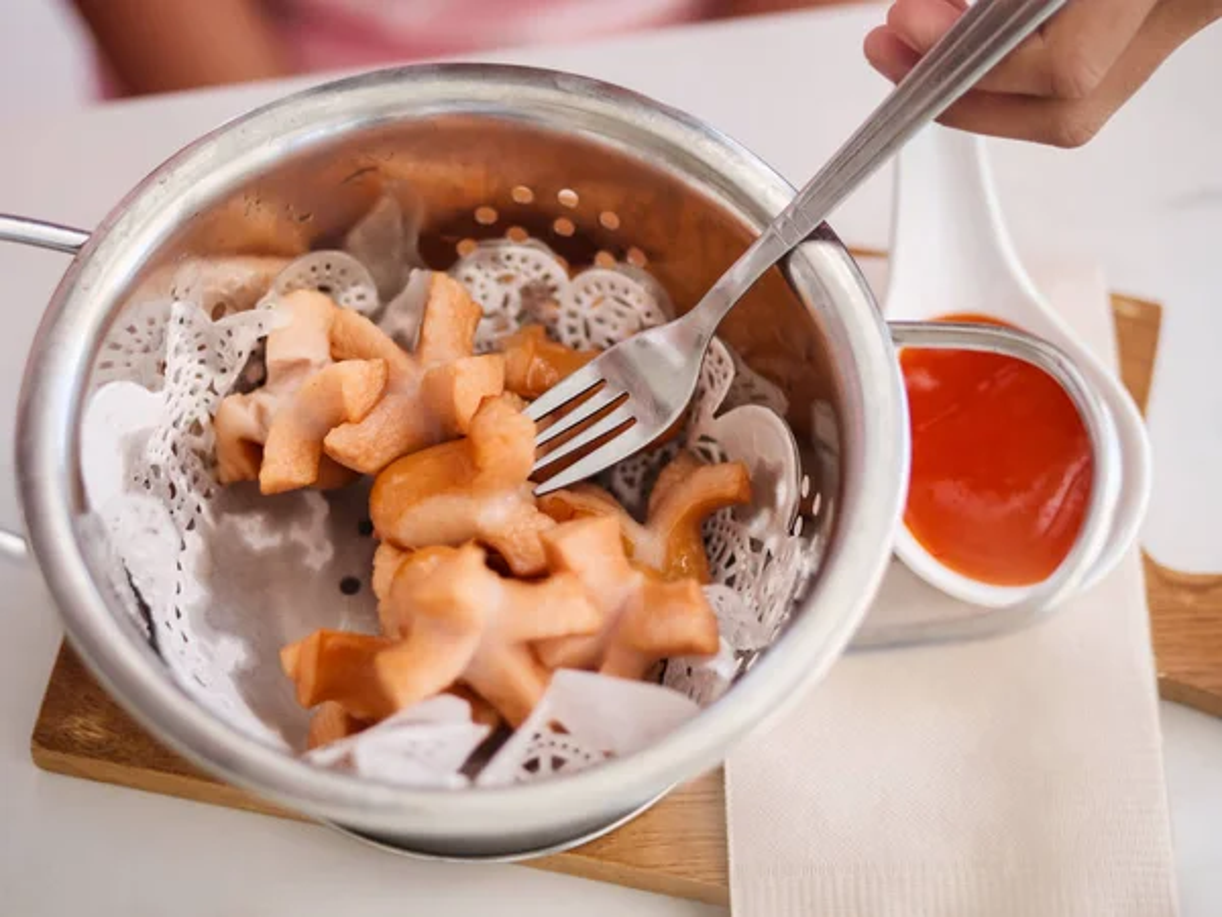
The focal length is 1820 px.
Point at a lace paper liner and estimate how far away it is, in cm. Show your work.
Location: (316, 541)
Edge pixels: (90, 486), (811, 553)
Apparent size = sqrt((811 - 90)^2 + (553 - 486)^2) = 724 px
True size: about 13.2 cm
Distance from the camera = focal length * true size / apparent size = 1820 * 13.2 / 724 = 33.2 cm
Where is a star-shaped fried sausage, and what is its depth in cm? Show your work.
Location: (475, 630)
Edge pixels: (377, 655), (599, 622)
Apparent size = sqrt((599 - 377)^2 + (655 - 622)^2) = 224 px
True size: about 3.8 cm
Distance from the camera = focal length * true size / apparent size = 1820 * 3.8 / 224 = 30.9 cm
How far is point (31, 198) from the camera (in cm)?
41.8
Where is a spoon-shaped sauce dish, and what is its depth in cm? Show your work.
Location: (994, 290)
Edge pixels: (933, 127), (1039, 579)
Apparent size = sqrt((1039 - 933)^2 + (579 - 127)^2) = 464 px
True size: about 9.7 cm
Distance from the camera = focal length * true size / apparent size = 1820 * 9.7 / 464 = 38.0 cm
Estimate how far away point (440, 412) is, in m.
0.333
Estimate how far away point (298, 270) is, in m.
0.350
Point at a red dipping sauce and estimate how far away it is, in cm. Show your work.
Location: (992, 463)
Edge pixels: (954, 314), (1027, 583)
Apparent size = sqrt((1027 - 954)^2 + (583 - 314)^2) = 279 px
True size: about 5.5 cm
Distance from the camera = focal length * true size / apparent size = 1820 * 5.5 / 279 = 35.9 cm
